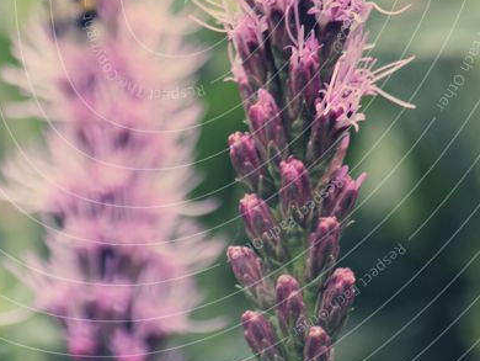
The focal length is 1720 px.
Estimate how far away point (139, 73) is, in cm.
27.0
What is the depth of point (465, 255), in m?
0.314
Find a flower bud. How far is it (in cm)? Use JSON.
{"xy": [303, 78], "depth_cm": 24.1}
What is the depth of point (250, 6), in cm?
24.6
